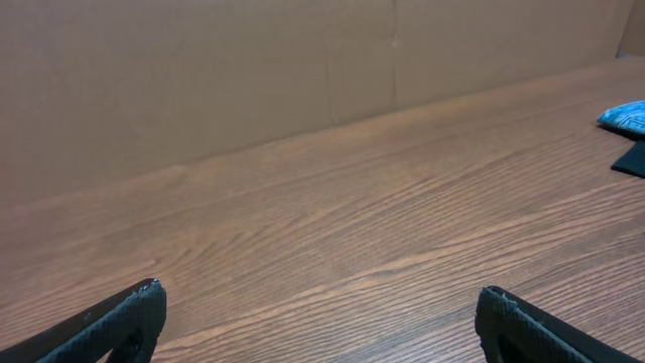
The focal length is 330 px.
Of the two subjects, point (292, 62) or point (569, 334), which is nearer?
point (569, 334)

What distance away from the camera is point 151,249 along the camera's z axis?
39.4 centimetres

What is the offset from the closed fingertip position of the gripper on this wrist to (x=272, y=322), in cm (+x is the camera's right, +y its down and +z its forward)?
(-4.4, 9.0, 19.4)

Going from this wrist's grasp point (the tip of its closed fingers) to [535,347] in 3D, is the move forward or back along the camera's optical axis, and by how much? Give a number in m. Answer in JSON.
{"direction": "back", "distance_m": 0.024}

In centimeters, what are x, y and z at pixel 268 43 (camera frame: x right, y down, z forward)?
(-9.2, -23.2, 54.7)

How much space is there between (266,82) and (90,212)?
0.345m

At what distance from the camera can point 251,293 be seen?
319 mm

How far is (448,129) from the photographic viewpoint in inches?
23.00

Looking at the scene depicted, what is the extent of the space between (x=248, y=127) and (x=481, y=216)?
1.366ft

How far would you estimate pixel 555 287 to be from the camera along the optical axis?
11.20 inches

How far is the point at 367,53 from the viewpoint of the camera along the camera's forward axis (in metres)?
0.616

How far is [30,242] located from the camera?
437 millimetres

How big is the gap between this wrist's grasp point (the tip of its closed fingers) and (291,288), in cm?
23.5

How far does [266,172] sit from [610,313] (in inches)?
17.08

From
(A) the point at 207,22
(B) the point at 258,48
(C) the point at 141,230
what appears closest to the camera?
(C) the point at 141,230

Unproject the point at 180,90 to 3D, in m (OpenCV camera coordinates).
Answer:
(-0.234, -0.151, 0.534)

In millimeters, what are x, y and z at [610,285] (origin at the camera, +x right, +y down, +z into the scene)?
(248, 89, 280)

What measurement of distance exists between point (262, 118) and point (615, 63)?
875mm

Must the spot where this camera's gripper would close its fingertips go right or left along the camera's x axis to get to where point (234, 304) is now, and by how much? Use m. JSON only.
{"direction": "left", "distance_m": 0.084}

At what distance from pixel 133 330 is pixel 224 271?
0.281 metres

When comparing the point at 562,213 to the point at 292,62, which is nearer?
the point at 562,213

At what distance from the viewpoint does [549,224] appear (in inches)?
13.84

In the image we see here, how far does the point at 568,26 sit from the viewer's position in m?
0.750

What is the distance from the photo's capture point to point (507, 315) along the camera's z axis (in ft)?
0.266

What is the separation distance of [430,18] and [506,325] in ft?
2.194

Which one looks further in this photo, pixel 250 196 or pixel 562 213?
pixel 250 196

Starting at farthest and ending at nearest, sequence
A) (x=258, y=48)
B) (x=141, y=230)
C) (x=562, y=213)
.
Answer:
(x=258, y=48), (x=141, y=230), (x=562, y=213)
